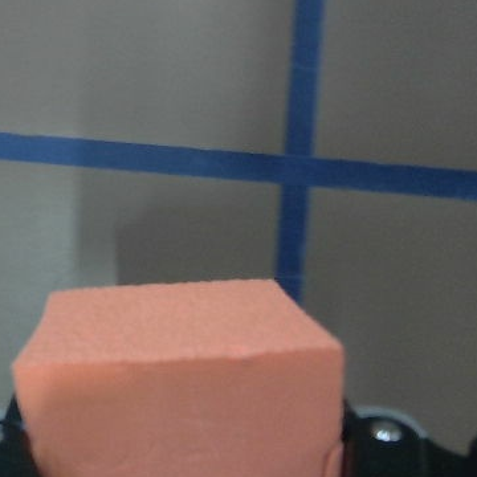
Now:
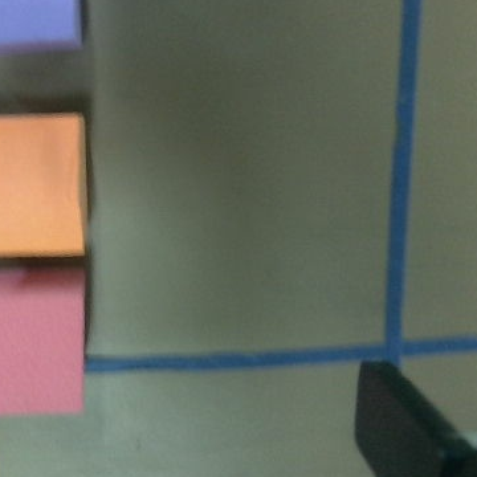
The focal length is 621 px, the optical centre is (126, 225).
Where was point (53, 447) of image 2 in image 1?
out of view
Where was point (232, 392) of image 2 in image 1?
out of view
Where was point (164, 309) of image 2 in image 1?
out of view
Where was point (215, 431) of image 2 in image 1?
out of view
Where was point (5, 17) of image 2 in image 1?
out of view
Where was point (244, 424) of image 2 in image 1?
out of view
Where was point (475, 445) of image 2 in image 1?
on the gripper
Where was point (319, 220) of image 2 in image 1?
out of view
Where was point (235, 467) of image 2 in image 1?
out of view
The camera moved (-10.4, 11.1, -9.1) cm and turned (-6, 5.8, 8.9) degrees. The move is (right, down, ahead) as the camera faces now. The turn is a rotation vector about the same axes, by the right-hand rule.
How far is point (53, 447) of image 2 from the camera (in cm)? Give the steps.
In image 1: out of view, so can't triangulate
Depth ≈ 36.0 cm
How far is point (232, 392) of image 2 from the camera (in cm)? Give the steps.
In image 1: out of view, so can't triangulate
Depth ≈ 35.6 cm
